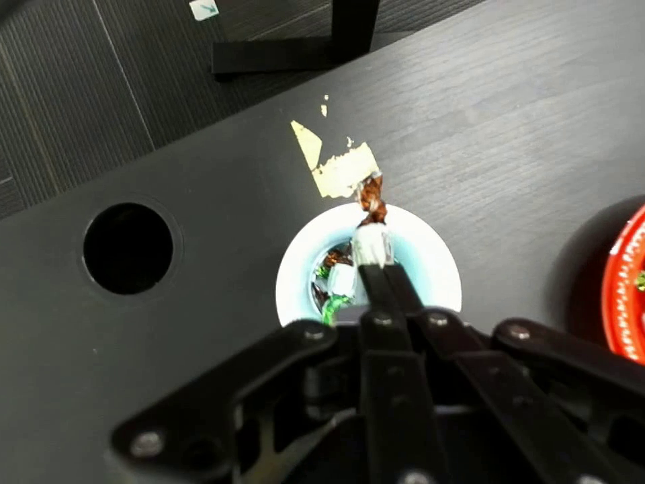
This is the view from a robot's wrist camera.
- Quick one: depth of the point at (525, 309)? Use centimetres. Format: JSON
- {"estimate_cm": 37.8}
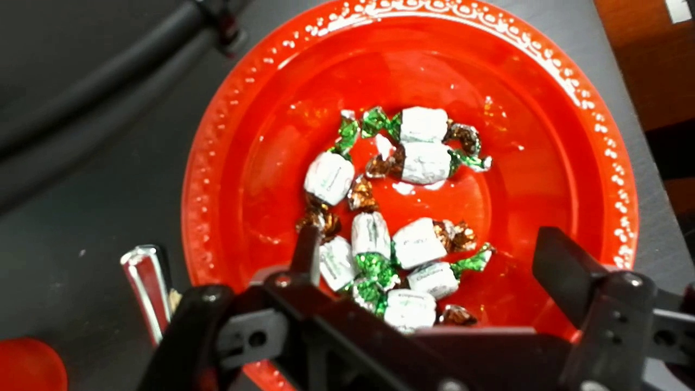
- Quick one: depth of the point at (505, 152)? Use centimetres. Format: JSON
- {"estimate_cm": 18.6}
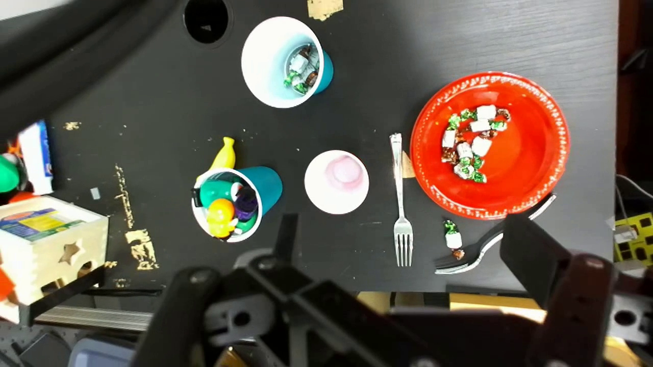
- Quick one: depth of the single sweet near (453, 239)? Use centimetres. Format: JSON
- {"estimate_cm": 53.1}
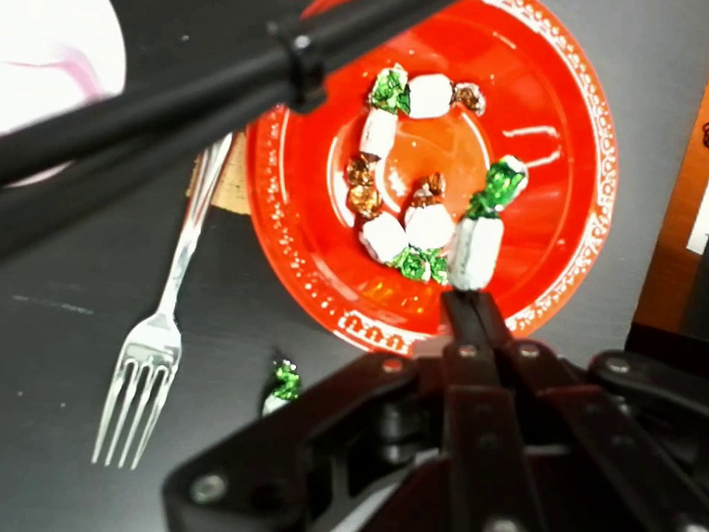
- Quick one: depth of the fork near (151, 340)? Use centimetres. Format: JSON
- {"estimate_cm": 26.4}
